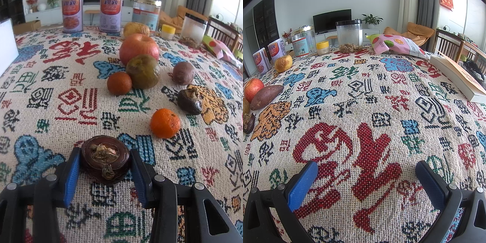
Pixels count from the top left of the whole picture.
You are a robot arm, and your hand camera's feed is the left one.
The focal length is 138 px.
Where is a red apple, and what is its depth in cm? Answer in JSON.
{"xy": [138, 48], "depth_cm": 18.9}
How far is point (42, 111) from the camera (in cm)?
16.1
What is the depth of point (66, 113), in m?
0.16
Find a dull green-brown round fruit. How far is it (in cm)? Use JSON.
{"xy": [143, 71], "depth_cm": 16.3}
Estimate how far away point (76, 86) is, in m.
0.19
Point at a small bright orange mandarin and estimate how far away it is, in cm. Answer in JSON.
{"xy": [165, 123], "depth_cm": 12.7}
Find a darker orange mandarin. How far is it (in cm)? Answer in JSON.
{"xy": [119, 83], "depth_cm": 16.5}
